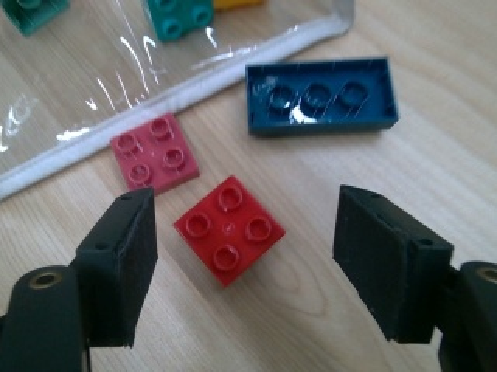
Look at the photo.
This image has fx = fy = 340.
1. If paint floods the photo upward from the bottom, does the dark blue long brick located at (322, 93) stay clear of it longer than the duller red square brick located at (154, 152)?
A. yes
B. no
A
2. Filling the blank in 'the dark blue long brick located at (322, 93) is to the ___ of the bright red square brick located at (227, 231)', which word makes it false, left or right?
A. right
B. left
B
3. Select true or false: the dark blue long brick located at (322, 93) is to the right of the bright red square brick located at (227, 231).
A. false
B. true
B
